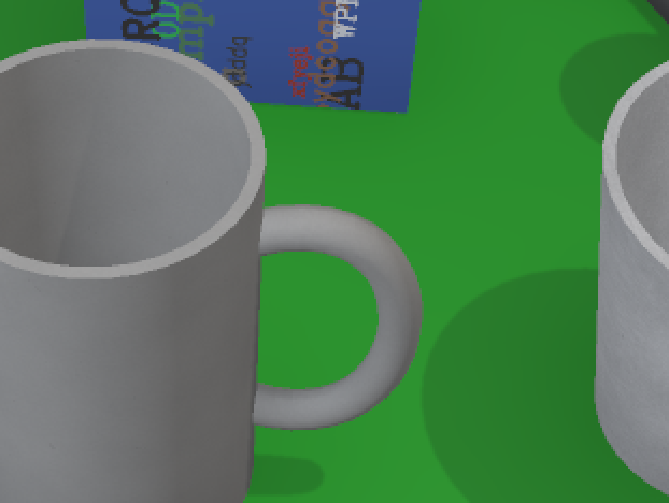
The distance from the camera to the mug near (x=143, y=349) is 0.340 m.
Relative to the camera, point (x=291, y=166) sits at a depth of 0.496 m.
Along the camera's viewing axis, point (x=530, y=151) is 0.506 m out.
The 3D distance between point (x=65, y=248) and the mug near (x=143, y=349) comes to 0.076 m.
